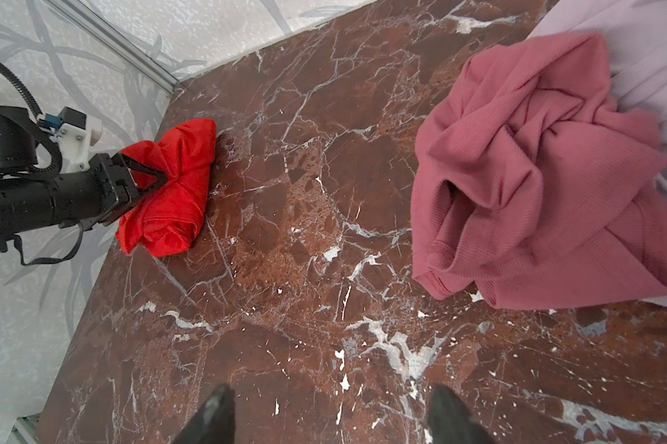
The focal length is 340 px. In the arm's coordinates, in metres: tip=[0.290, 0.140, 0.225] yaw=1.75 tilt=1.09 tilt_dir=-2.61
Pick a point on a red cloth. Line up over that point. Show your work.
Red cloth: pixel (542, 217)
Spot straight below the gripper: (484, 406)
Error right in the picture ≈ 0.071 m
Error up in the picture ≈ 0.098 m
Picture right, in the arm's axes = (cos(yaw), sin(yaw)) = (cos(1.75), sin(1.75)) = (-0.178, 0.984)
Picture up, in the arm's axes = (-sin(yaw), cos(yaw)) = (-0.984, -0.178)
Move = error right · picture right + error up · picture up = 0.071 · (-0.178, 0.984) + 0.098 · (-0.984, -0.178) = (-0.109, 0.052) m
Target = tip + move = (0.290, 0.140) + (-0.109, 0.052) = (0.181, 0.192) m
Distance to move = √((-0.109)² + 0.052²) = 0.121 m
Lined up already (within 0.02 m)? 0.121 ≥ 0.02, so no
